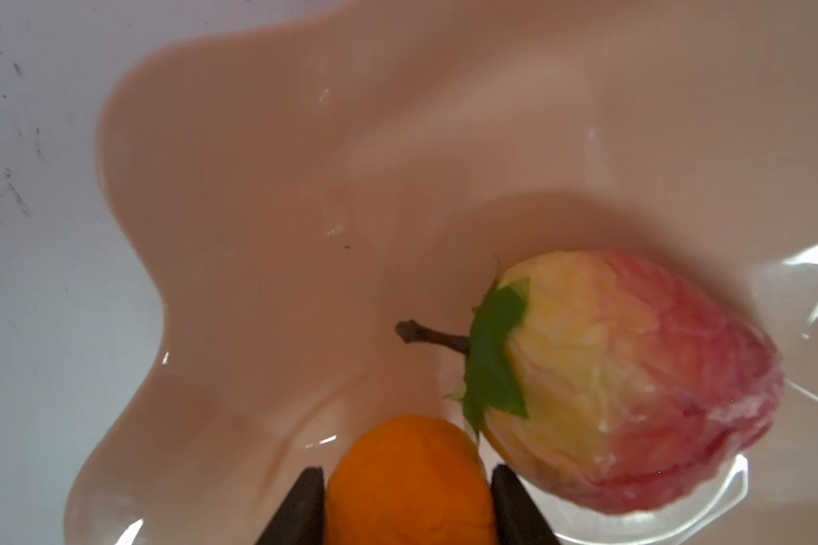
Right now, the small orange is 2 cm from the gripper tips.
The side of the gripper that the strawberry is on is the right.
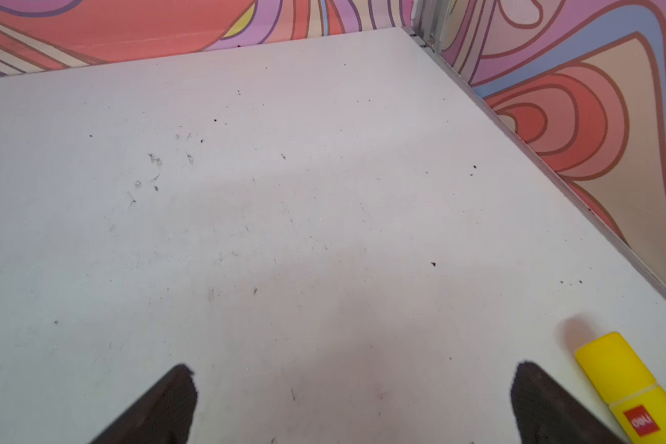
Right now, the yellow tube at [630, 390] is 16 cm from the gripper tips.
